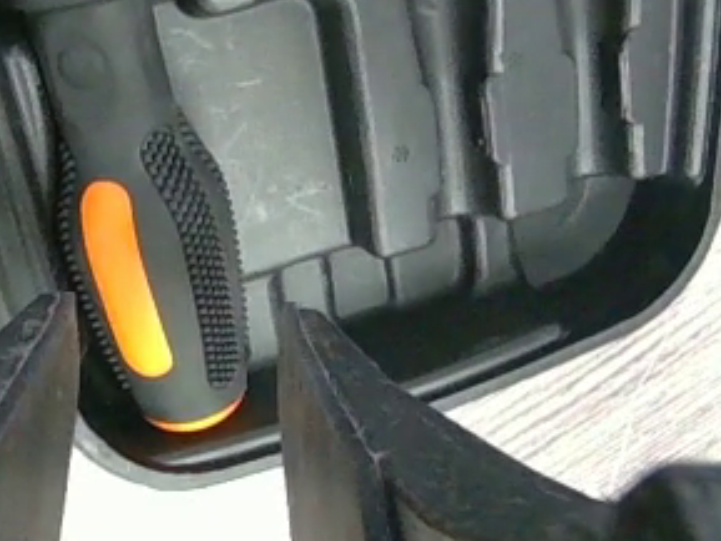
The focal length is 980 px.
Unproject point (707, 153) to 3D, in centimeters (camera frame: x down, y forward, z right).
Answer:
(-2.4, 21.3, 7.0)

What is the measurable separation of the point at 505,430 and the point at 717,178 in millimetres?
85

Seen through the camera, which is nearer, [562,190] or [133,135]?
[133,135]

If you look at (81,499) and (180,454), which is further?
(81,499)

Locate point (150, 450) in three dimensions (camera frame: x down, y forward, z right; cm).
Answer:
(3.5, 18.9, -4.1)

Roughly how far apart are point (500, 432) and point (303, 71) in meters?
0.12

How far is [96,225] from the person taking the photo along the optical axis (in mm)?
161

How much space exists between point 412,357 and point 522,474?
12.6 cm

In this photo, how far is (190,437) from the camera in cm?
19.2

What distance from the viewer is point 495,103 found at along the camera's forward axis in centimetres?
19.2

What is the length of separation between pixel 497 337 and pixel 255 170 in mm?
67

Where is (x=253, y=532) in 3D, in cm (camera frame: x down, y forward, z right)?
(6.4, 24.3, -2.7)

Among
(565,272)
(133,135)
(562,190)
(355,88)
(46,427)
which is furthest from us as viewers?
(565,272)

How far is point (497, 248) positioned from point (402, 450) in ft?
0.45

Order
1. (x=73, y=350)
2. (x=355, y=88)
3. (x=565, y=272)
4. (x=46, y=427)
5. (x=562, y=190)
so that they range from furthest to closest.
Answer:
1. (x=565, y=272)
2. (x=562, y=190)
3. (x=355, y=88)
4. (x=73, y=350)
5. (x=46, y=427)

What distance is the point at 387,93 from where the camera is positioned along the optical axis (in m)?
0.18

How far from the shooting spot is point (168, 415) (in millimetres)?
185

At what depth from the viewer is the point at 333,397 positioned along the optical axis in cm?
10.4

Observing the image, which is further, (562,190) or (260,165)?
(562,190)

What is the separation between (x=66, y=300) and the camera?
14.0 centimetres

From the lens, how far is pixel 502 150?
19.8cm

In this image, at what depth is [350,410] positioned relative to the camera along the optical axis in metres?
0.10

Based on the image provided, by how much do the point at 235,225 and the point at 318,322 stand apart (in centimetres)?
5.9
